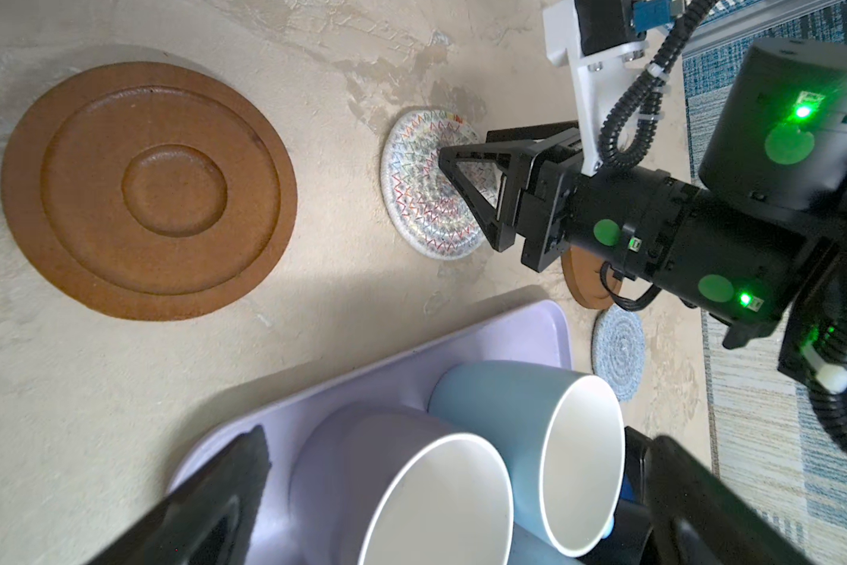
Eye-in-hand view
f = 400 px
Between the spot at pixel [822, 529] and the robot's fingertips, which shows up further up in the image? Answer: the robot's fingertips
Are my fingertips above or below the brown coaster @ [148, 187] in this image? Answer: below
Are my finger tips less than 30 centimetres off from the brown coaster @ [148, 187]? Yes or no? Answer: yes
